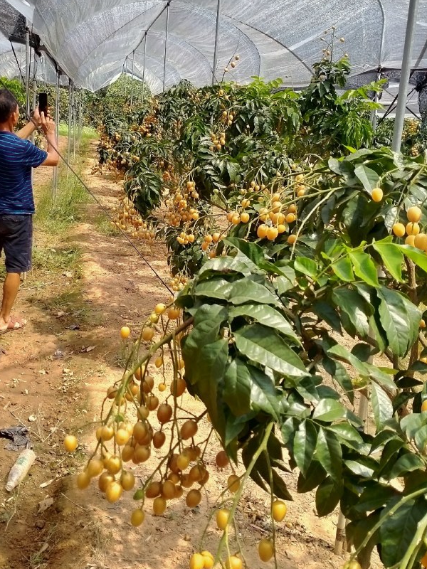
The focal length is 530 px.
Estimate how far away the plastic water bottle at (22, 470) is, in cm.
220.5
